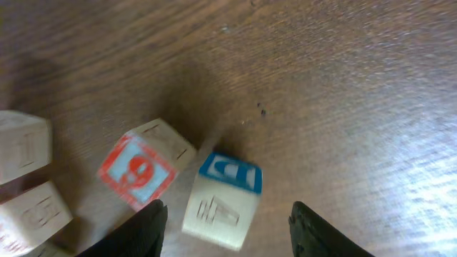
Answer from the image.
Input: Please tell me how long the pale cube at <224, 199> is. Report lengths in centimetres. Number only.
Output: 4.1
Input: Estimate the pale cube at <224, 199>'s real width, not how big it looks in the image. Report lengths in centimetres. Number only.
Output: 2.9
Input: distance from camera to the pale cube at <224, 199> in centimetres? Number only.
Output: 10.2
Input: Find the depth of the pale block at <24, 128>. Report lengths in centimetres. Number only.
Output: 12.5
